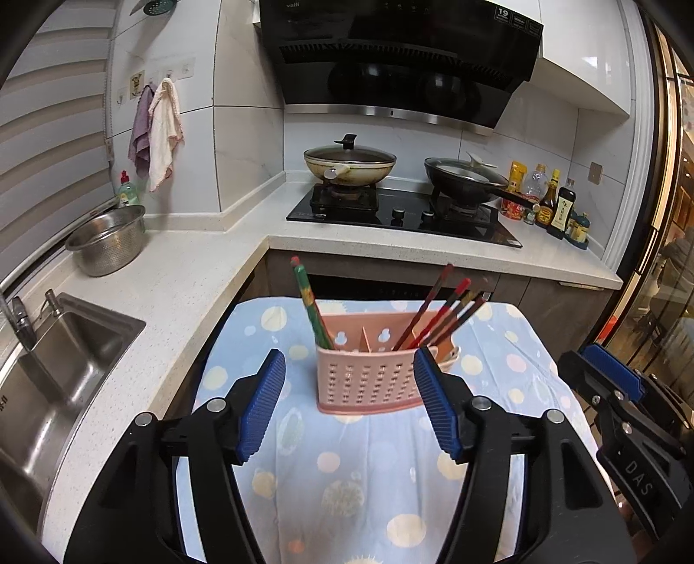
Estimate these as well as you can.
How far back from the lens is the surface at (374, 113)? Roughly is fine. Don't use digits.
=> thirty-six inches
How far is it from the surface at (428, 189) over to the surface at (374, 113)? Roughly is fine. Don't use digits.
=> sixteen inches
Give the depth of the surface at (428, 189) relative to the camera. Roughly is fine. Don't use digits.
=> forty-four inches
